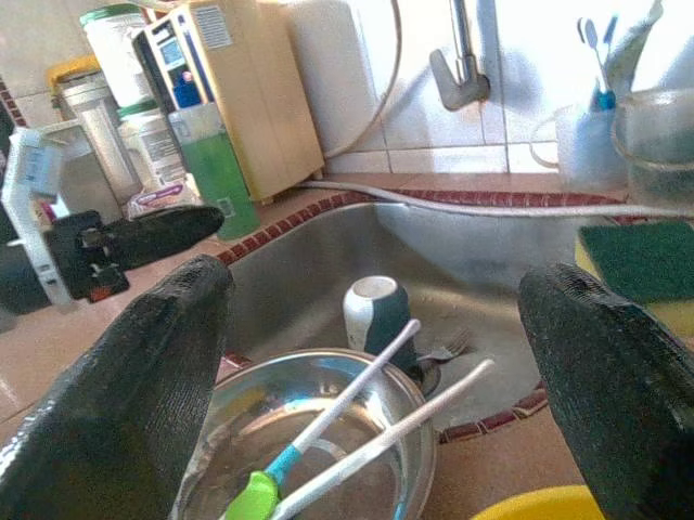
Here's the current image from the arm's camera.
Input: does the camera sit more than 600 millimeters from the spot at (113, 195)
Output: Yes
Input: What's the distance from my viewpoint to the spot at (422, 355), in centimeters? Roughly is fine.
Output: 53 centimeters
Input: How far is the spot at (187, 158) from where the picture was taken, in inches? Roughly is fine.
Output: 21 inches
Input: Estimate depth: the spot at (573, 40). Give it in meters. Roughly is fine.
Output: 0.43 meters
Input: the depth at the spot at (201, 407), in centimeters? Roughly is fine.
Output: 8 centimeters
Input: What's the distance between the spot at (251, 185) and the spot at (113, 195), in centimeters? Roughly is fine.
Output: 39 centimeters
